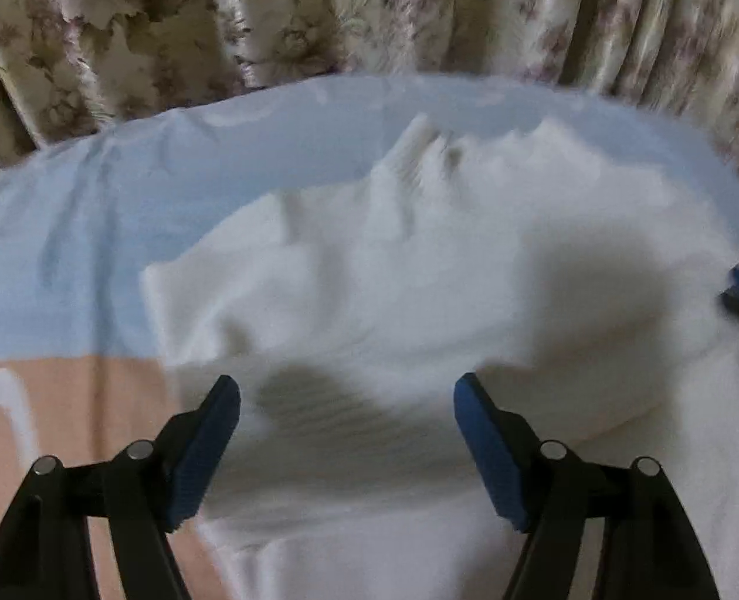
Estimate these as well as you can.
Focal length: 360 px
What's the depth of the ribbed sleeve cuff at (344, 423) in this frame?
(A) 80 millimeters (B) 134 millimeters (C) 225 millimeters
B
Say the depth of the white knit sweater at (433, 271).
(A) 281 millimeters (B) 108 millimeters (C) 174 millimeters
C
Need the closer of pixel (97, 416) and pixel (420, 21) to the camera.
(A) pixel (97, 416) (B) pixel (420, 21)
A
